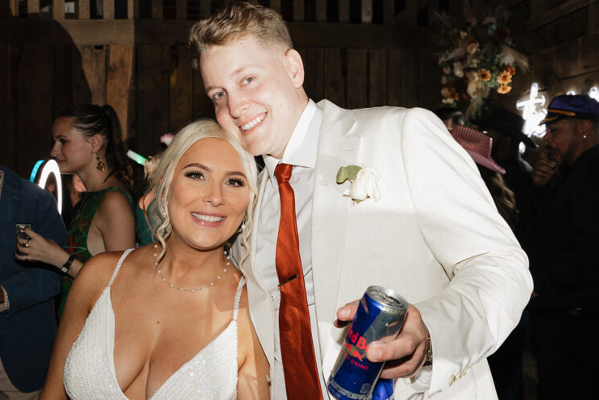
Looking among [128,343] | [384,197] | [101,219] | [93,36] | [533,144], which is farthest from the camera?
[93,36]

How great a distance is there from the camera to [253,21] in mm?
1814

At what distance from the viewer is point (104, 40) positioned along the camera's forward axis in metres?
5.34

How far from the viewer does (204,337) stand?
187 cm

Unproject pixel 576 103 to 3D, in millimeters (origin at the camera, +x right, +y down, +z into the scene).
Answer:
(1555, -541, 3563)

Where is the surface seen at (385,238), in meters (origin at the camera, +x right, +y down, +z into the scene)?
(0.21, 0.10, 1.56)

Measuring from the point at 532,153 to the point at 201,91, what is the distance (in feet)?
9.10

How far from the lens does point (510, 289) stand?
1.37 metres

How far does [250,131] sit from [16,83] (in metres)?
4.17

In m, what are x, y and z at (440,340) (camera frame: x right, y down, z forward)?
(0.27, 0.27, 1.21)

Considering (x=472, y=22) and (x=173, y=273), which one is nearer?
(x=173, y=273)

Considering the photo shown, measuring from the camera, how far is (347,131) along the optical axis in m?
1.73

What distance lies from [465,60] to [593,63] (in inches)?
46.9

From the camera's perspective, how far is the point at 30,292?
123 inches

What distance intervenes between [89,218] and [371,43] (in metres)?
3.48

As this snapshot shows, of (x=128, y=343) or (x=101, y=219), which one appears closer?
(x=128, y=343)

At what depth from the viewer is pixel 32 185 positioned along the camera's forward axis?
133 inches

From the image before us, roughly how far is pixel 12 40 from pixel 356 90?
304cm

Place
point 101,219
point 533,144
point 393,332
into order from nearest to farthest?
point 393,332 → point 101,219 → point 533,144

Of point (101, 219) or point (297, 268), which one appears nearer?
point (297, 268)

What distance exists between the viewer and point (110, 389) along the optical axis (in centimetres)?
180

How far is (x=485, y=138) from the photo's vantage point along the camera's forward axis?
3.74 meters

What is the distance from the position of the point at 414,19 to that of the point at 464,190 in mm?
4640
